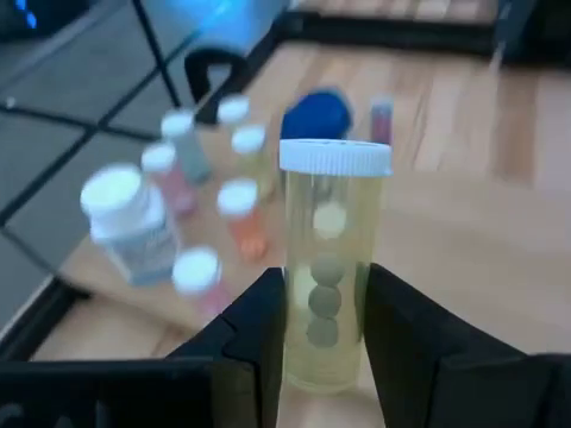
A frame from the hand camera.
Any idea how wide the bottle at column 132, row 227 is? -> 5 centimetres
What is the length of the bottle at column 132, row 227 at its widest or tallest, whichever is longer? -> 9 centimetres
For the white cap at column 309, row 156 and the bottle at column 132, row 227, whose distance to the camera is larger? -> The bottle
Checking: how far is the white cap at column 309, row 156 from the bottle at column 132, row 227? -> 19 centimetres
